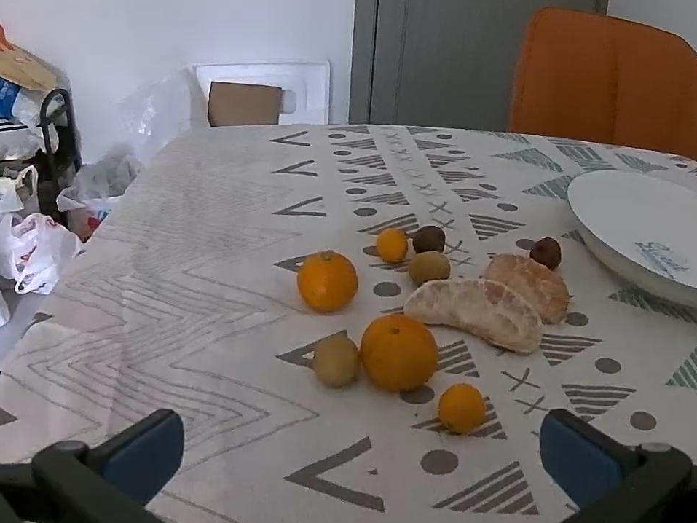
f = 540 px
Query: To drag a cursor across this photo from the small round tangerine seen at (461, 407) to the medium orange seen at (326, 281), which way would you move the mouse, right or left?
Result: Left.
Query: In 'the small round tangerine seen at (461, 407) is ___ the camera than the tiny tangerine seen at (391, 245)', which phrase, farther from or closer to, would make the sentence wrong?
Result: Farther from.
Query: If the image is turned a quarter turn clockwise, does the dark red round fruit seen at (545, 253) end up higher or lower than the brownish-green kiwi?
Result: Lower.
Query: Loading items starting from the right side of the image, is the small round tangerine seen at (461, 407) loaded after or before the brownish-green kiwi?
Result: Before.
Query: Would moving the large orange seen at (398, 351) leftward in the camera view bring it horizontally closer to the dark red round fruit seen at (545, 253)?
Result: No.
